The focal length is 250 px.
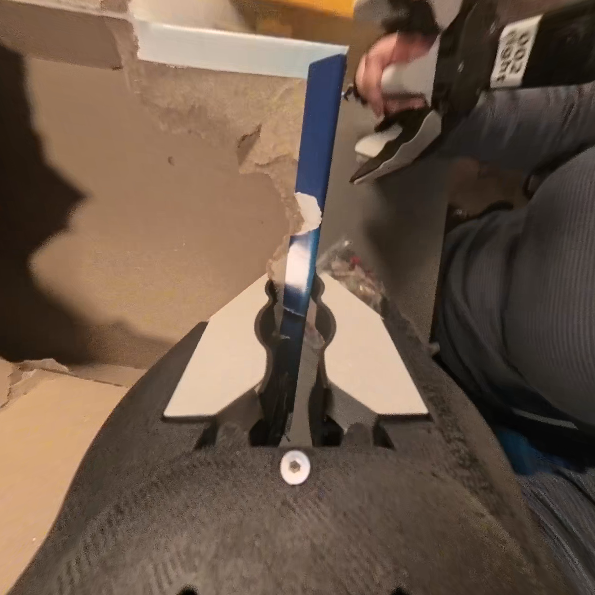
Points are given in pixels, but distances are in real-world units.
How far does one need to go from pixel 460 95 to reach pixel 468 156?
0.552 ft

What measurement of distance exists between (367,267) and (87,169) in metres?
0.312

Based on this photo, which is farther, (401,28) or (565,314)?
(565,314)

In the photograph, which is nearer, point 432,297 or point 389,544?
point 389,544

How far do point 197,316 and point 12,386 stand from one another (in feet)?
0.438

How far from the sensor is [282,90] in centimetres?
10.3

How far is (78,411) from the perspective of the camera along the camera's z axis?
0.545 ft

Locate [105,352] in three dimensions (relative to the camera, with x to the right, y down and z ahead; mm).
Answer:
(-183, 52, 238)

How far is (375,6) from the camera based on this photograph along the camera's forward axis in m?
0.178

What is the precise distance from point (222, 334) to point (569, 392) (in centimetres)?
37.2

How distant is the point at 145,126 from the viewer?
25.0 centimetres

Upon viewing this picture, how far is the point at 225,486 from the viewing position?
0.047m

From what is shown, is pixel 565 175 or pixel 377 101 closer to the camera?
pixel 377 101

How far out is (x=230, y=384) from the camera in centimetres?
7.1

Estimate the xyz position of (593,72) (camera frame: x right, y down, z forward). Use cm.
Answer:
(19.3, -14.7, 16.3)

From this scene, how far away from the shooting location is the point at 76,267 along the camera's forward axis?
23.2cm

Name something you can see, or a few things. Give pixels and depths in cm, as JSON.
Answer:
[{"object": "torn box", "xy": [317, 154], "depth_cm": 10.2}]

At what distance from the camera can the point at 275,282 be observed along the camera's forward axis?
0.122 m
